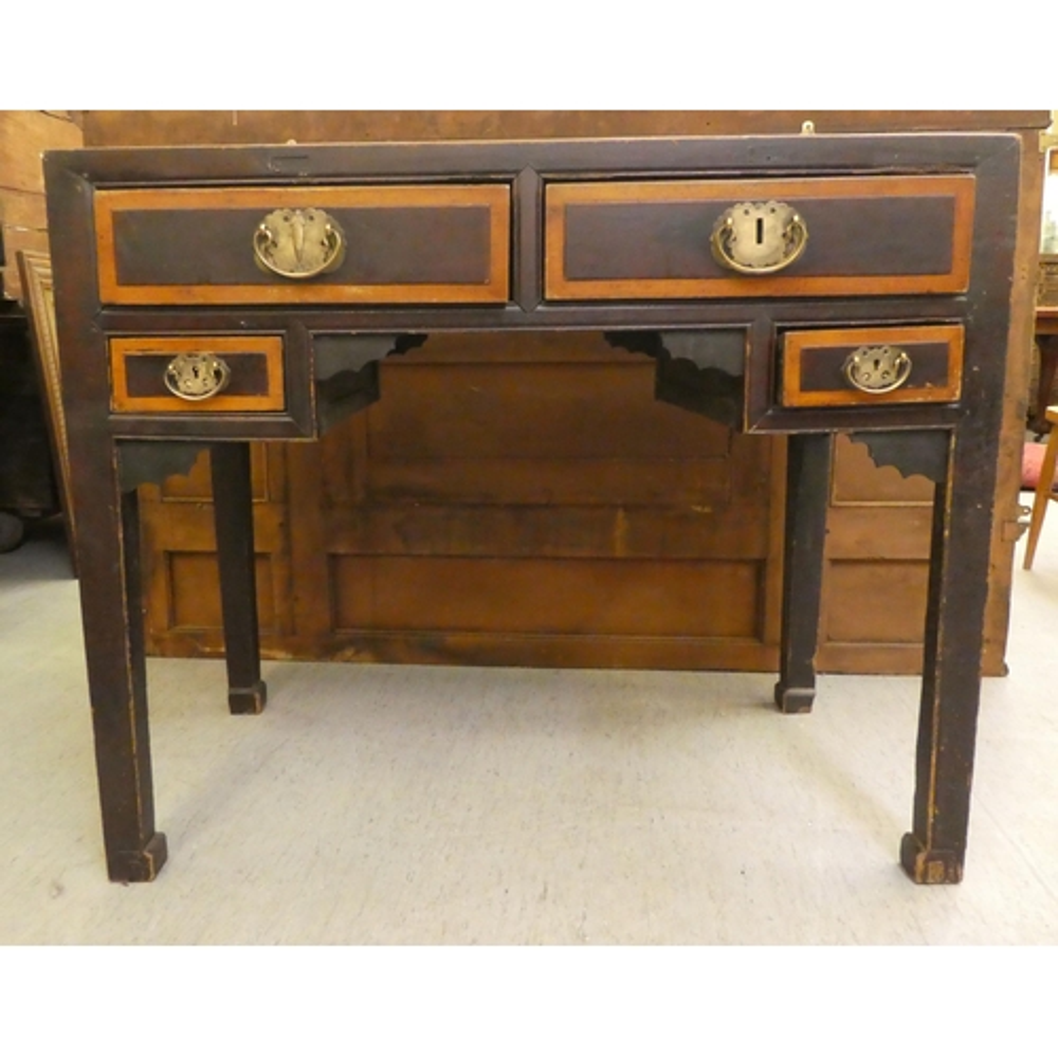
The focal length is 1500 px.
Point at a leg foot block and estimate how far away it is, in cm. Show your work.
Location: (929, 864)
Edge pixels: (900, 851), (961, 877)
Size in pixels = √((961 − 900)² + (877 − 851)²) = 66 px
Physical size ≈ 7.6 cm
Distance = focal length × physical size / size in pixels = 1500 × 7.6 / 66 = 172.7 cm
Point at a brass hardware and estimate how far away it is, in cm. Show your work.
Location: (758, 238)
Edge pixels: (712, 244), (807, 231)
Size in pixels = √((807 − 712)² + (244 − 231)²) = 96 px
Physical size ≈ 10.1 cm
Distance = focal length × physical size / size in pixels = 1500 × 10.1 / 96 = 157.8 cm
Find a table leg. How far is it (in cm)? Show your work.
Location: (951, 669)
Edge pixels: (934, 881), (968, 432)
Size in pixels = √((968 − 934)² + (881 − 432)²) = 450 px
Physical size ≈ 50.7 cm
Distance = focal length × physical size / size in pixels = 1500 × 50.7 / 450 = 169.0 cm
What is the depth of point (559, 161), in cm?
158.1
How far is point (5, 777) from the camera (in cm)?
198.1
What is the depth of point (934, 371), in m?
1.61
